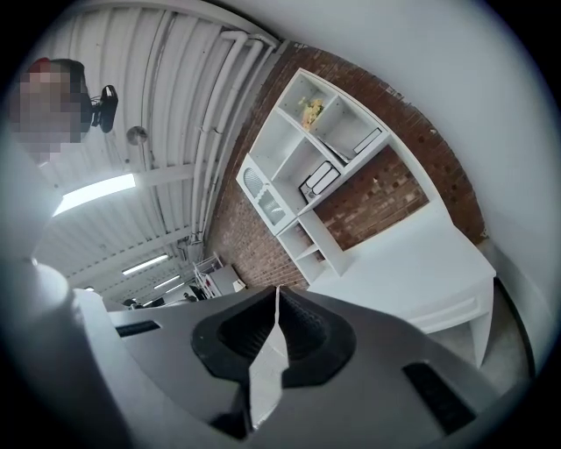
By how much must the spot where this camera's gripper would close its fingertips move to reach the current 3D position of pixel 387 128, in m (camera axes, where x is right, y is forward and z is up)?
(0.488, 0.311, 0.476)

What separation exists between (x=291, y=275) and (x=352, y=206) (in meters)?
1.155

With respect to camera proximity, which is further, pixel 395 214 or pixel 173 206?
pixel 173 206

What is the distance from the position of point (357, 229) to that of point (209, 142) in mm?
1890

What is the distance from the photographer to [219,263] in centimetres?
310.8

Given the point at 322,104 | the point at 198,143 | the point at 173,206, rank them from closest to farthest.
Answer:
1. the point at 322,104
2. the point at 198,143
3. the point at 173,206

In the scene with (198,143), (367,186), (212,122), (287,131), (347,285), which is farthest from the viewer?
(198,143)

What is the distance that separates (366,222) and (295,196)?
0.574m

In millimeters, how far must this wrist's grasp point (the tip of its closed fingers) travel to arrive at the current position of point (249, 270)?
2457

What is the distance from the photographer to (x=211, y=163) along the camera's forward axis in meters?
1.551

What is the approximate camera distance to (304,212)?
3.098ft

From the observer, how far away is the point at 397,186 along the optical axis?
0.678m

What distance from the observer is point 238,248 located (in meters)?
2.340

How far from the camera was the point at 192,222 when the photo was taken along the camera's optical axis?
7.935ft

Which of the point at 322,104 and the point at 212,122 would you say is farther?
the point at 212,122

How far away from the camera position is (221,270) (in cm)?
257.3

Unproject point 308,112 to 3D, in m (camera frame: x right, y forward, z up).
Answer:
(0.158, 0.592, 0.604)

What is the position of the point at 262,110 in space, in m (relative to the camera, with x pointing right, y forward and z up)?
(-0.185, 1.141, 1.193)

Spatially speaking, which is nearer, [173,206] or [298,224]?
[298,224]

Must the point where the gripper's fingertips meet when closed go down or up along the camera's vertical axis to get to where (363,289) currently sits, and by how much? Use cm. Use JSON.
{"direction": "down", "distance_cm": 28.3}

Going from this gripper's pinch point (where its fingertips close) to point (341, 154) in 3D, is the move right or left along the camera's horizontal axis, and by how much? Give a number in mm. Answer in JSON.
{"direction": "right", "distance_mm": 327}

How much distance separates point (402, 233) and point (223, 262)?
3.487 meters

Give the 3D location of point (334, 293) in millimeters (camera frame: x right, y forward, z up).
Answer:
(328, 713, -423)

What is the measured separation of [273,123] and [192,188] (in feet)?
7.023

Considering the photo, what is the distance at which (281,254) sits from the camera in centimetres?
163.6

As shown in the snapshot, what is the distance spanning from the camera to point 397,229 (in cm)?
68.6

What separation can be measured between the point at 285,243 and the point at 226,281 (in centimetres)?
207.3
